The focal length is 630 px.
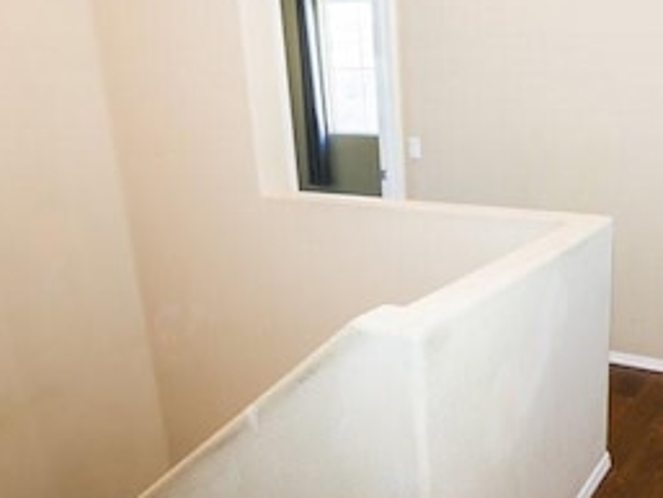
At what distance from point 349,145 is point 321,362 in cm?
482

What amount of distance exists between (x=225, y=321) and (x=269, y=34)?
4.39ft

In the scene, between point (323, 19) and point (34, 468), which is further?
point (323, 19)

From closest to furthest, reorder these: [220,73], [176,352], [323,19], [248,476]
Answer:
[248,476] → [220,73] → [176,352] → [323,19]

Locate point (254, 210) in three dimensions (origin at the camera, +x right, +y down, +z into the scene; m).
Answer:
(-0.28, -0.17, 3.04)

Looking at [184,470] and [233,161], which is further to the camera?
[233,161]

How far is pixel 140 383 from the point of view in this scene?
3740 millimetres

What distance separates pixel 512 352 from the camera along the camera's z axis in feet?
4.76

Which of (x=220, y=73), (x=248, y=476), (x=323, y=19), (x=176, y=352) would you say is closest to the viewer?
(x=248, y=476)

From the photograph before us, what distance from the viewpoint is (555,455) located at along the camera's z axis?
1.77 metres

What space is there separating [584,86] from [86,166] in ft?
7.79

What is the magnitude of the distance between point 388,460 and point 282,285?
1802mm

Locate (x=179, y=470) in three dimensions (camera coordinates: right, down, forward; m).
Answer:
(-0.30, 0.50, 1.58)

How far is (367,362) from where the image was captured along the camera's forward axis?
1.21 meters

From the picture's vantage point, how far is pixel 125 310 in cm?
364

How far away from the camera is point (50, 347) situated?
3396 millimetres

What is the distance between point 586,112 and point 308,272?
1.52 meters

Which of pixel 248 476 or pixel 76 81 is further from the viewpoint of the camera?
pixel 76 81

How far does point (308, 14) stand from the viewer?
228 inches

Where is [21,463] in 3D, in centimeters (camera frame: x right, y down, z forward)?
(-128, 97, 336)

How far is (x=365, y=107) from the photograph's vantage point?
5.68 meters

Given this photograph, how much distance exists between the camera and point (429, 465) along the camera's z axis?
3.98 feet

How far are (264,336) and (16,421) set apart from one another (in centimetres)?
111
